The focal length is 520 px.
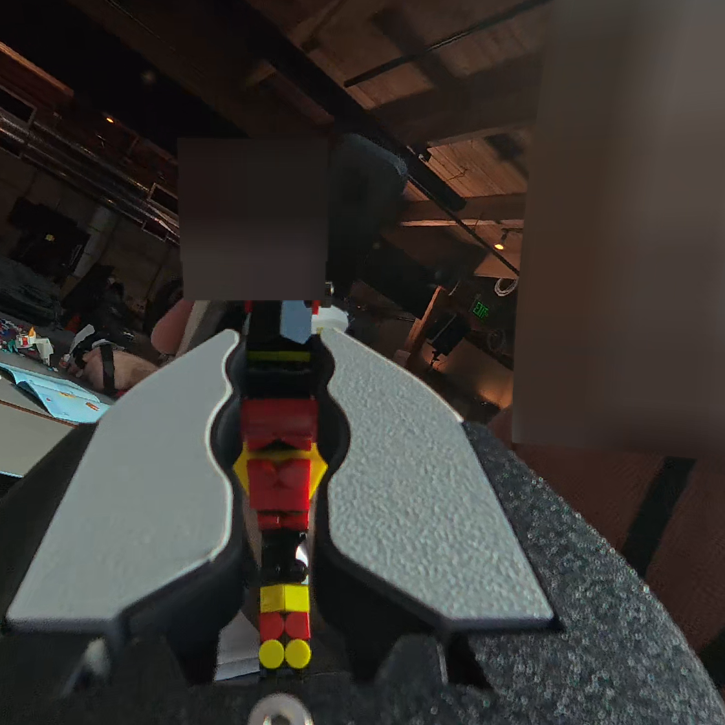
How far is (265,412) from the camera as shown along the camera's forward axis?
128 mm

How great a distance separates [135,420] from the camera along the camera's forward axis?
0.090 meters

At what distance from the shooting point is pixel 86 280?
3.026 metres

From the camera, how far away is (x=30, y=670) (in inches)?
2.05

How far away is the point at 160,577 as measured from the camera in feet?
0.209

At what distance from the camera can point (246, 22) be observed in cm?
357.4

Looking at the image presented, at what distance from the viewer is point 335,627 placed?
76 mm

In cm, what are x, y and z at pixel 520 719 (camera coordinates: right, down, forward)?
(1.4, 3.5, 5.3)

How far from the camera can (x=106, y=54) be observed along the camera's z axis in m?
4.321

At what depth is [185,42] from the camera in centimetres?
460.2
